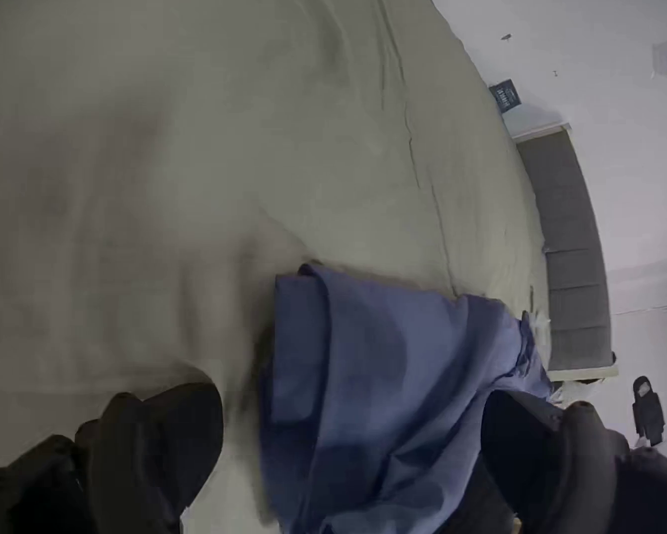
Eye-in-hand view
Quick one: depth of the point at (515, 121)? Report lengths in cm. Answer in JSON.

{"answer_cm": 111.9}

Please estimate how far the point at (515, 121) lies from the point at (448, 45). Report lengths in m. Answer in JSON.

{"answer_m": 0.902}

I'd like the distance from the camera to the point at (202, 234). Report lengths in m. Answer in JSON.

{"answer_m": 0.101}

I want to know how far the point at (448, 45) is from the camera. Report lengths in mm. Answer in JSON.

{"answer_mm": 518}

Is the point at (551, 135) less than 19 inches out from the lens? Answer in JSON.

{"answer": false}

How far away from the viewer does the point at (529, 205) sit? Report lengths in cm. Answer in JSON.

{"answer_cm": 92.4}

